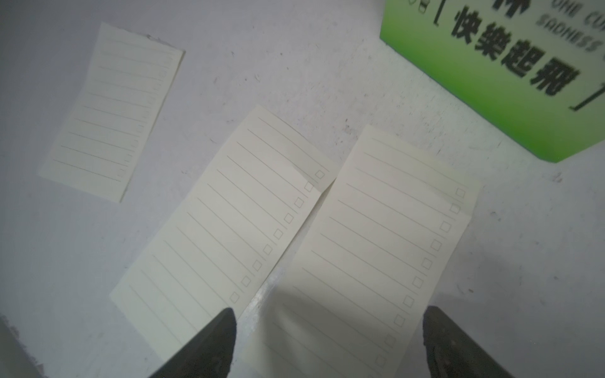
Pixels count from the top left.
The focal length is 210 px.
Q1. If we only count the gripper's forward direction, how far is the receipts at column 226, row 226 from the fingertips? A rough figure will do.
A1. 4 centimeters

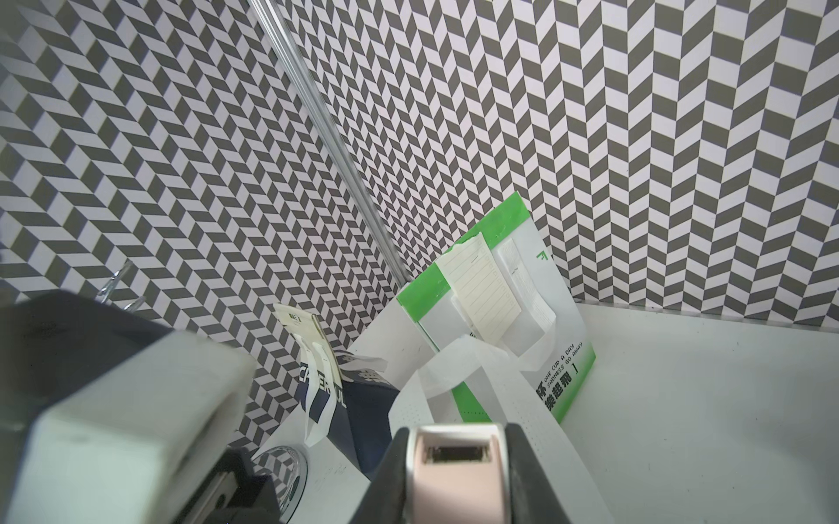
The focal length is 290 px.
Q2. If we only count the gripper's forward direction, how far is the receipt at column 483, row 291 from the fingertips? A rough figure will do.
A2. 23 centimeters

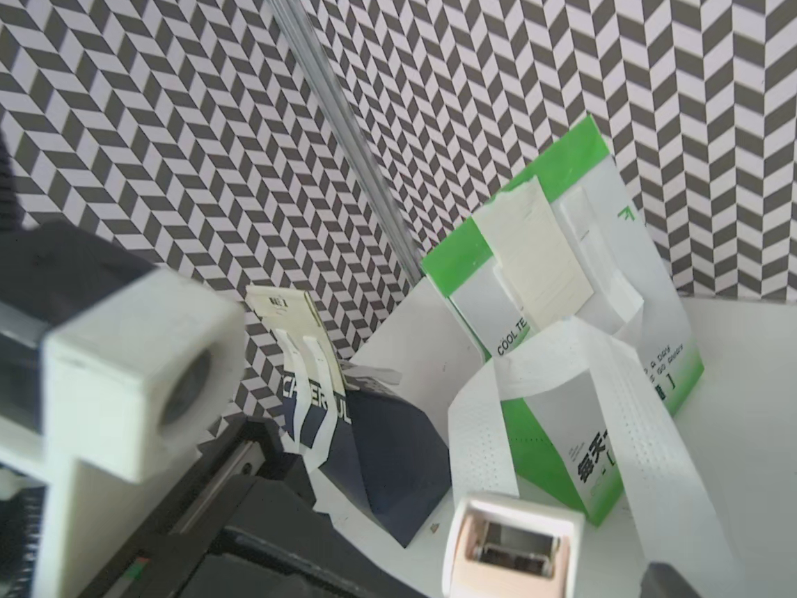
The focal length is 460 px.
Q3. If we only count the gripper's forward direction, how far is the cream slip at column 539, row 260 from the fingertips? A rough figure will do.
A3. 30 centimeters

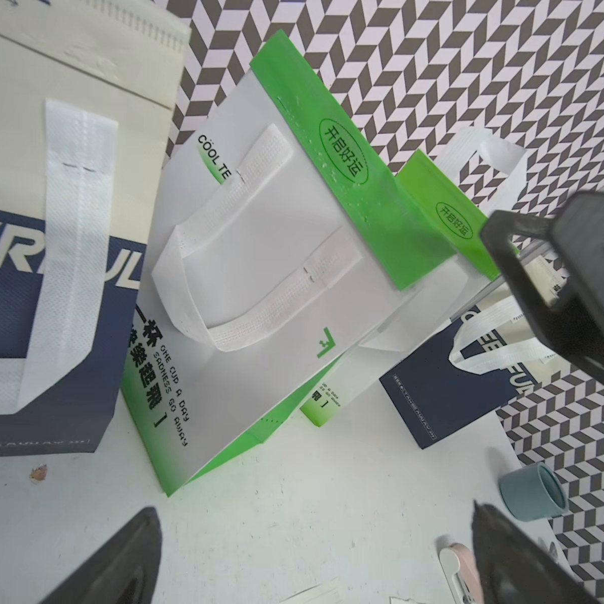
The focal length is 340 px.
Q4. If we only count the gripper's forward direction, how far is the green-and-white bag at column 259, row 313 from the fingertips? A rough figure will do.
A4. 15 centimeters

